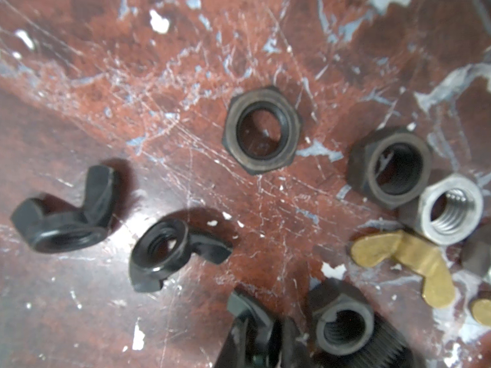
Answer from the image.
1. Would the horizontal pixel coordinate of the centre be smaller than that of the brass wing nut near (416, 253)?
yes
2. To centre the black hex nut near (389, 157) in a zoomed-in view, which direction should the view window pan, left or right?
right
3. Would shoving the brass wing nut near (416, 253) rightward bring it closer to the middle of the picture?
no
